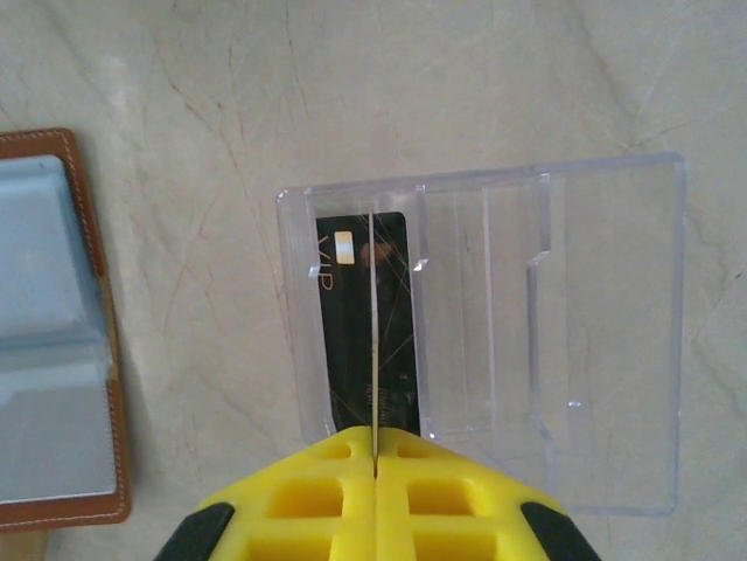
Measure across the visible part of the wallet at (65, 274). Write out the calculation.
True span ~ 15.8 cm
Edges: (65, 129), (65, 526)
Span in the image = 526 - 129 = 397 px
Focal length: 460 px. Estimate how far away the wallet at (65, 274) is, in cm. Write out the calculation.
Depth = focal length * true span / span in the image = 460 * 15.8 / 397 = 18.3 cm
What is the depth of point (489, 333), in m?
0.188
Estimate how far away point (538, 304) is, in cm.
18.6
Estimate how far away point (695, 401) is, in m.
0.193
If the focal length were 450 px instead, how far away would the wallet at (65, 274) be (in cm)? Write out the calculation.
Depth = focal length * true span / span in the image = 450 * 15.8 / 397 = 17.9 cm
